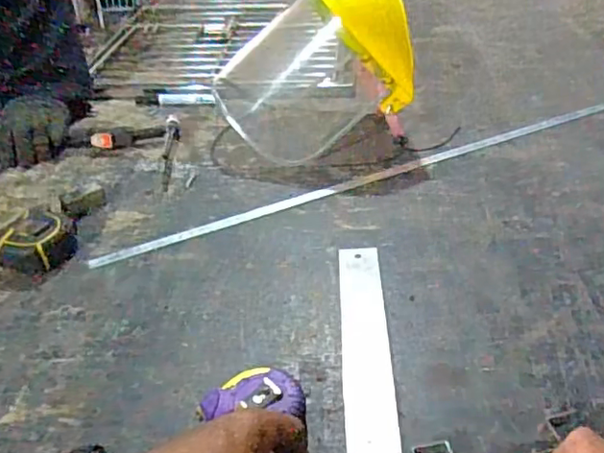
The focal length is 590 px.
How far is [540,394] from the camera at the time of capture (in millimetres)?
492

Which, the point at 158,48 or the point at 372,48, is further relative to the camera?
the point at 158,48

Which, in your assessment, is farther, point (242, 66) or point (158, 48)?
point (158, 48)

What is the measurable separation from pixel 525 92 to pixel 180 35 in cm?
71.9

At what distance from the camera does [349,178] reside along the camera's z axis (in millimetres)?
784

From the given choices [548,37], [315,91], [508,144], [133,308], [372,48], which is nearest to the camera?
[133,308]

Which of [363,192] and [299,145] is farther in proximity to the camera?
[299,145]

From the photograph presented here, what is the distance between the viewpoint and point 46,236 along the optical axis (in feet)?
2.216

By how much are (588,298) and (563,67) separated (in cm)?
59.9

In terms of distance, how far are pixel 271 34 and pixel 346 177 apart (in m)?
0.244

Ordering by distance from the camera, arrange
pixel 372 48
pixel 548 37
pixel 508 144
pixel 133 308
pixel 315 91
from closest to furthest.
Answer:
1. pixel 133 308
2. pixel 372 48
3. pixel 508 144
4. pixel 315 91
5. pixel 548 37

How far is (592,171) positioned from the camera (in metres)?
0.764

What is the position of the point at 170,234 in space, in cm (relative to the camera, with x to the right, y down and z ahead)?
(-15.4, 1.0, 71.1)

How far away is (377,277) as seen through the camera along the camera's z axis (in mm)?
626

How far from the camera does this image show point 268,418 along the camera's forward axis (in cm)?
39.8

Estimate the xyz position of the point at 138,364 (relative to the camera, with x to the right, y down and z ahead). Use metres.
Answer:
(-0.150, 0.128, 0.558)

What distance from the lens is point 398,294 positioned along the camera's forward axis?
603mm

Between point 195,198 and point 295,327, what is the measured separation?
27.0cm

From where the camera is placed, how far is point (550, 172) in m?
0.769

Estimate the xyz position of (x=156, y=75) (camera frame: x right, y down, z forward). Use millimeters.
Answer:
(-268, -280, 1123)

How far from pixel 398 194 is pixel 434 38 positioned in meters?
0.567

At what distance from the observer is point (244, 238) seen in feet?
2.274

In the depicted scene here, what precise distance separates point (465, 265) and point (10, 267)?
19.42 inches
